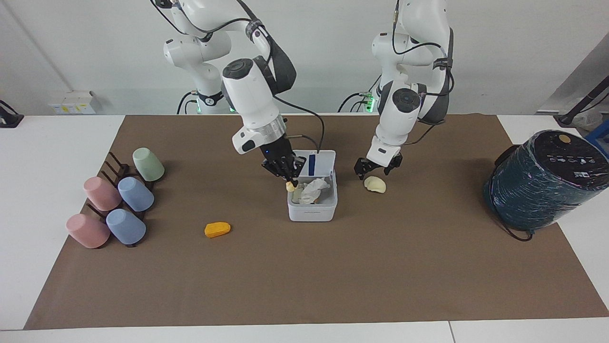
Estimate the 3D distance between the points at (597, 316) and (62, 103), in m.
2.689
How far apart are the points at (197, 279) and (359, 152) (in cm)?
71.3
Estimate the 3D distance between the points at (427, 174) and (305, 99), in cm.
114.3
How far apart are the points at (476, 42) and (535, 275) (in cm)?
138.1
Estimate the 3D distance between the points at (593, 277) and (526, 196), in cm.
33.3
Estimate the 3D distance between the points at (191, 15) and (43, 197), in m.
0.810
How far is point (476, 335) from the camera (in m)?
0.776
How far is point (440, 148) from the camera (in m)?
1.145
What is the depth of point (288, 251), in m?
0.897
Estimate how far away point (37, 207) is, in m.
0.963
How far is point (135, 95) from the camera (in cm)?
189.8
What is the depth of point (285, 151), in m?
0.715
